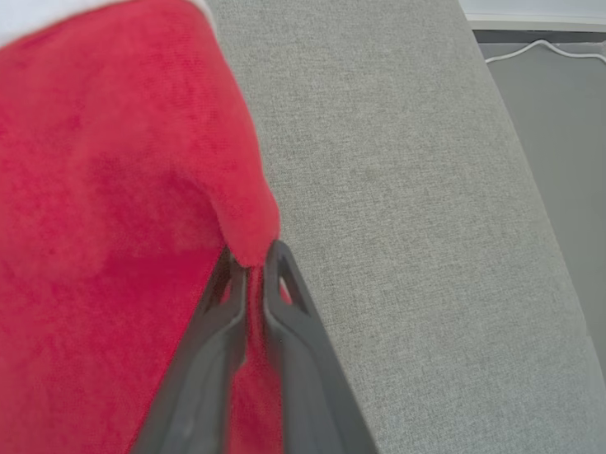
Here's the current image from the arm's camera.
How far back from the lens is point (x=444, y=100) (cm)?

27 cm

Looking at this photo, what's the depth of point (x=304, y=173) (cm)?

22 cm

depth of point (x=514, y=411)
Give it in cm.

22 cm

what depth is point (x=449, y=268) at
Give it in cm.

23 cm

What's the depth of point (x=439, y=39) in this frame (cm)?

29 cm

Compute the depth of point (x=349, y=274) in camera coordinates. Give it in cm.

21 cm

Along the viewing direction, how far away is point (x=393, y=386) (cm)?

20 cm

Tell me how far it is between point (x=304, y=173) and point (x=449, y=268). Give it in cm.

9 cm

